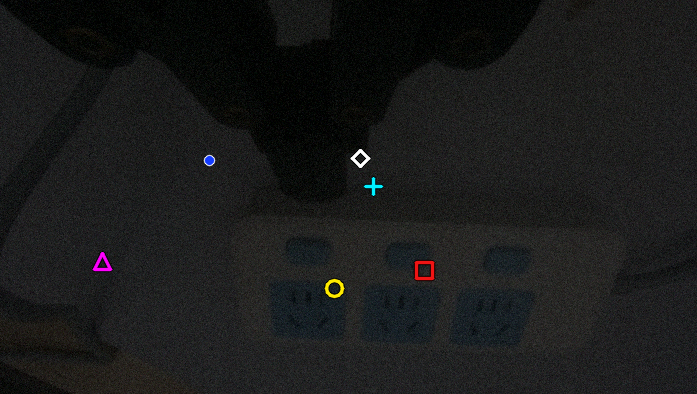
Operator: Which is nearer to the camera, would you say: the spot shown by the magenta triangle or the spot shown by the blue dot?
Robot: The spot shown by the blue dot
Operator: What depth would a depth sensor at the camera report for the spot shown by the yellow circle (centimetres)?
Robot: 15.8 centimetres
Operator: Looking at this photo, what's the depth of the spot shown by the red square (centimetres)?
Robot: 15.4 centimetres
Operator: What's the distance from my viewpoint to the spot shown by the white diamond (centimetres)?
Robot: 16.4 centimetres
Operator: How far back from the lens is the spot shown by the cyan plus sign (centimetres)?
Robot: 17.0 centimetres
